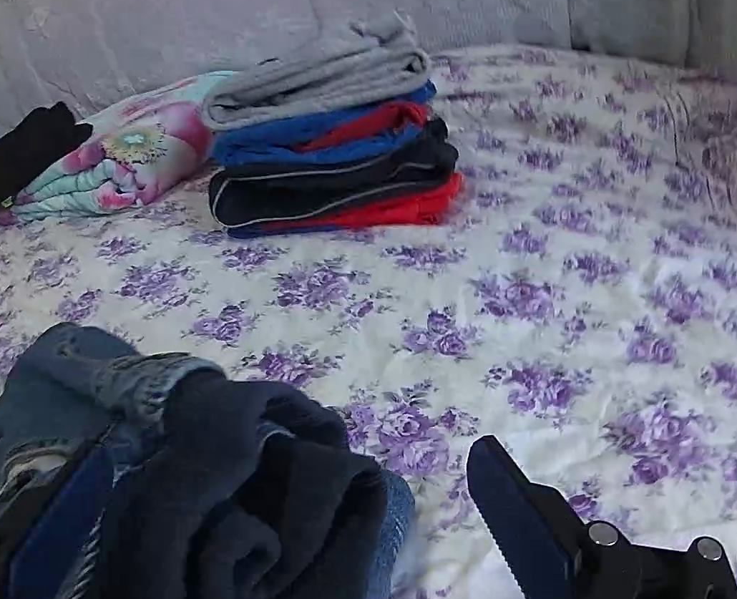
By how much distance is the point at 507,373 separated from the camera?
0.264 meters

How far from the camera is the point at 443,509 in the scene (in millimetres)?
188

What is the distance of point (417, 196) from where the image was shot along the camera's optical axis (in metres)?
0.438

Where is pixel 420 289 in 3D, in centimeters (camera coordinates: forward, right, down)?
(34.5, 4.1, -0.8)

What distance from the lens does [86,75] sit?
2.687 feet

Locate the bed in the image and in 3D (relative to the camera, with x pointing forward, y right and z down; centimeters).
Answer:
[612,295], at (32.9, 20.6, -0.5)

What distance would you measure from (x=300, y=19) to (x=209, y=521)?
878mm

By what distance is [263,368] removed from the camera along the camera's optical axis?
0.931 ft

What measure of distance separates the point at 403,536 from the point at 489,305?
20.0 cm

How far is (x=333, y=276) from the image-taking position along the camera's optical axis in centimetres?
36.8

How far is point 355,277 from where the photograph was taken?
36.7cm

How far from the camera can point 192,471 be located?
0.113m

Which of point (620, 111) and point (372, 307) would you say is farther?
point (620, 111)

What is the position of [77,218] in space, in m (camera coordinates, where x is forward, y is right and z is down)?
(0.550, -0.429, -0.128)

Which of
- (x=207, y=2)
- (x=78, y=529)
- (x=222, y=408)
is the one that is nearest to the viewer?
(x=78, y=529)

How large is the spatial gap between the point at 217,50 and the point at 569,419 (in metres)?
0.906

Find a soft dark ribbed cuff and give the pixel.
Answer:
(262, 517)

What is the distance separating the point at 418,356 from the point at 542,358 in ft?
0.275

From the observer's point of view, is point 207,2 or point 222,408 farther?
point 207,2
